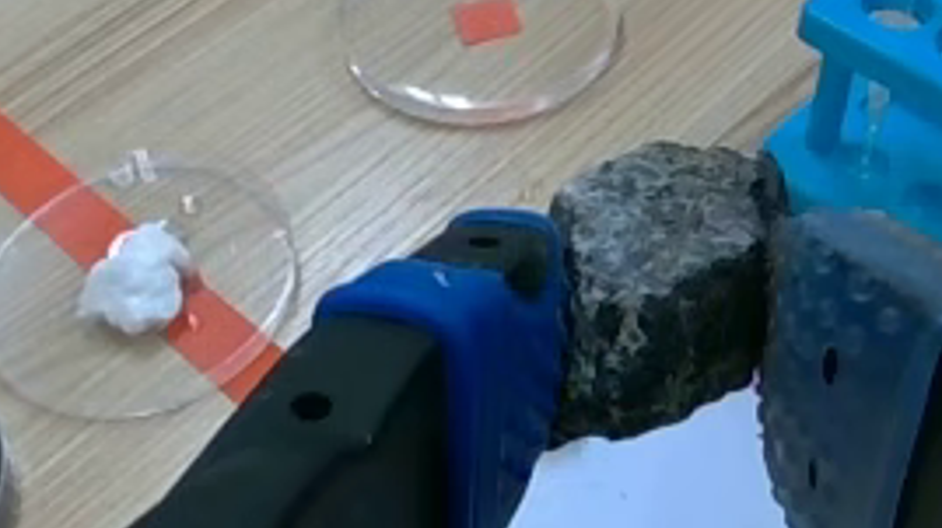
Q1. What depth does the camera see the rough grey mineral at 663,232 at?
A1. 144 mm

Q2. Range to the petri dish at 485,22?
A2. 450 mm

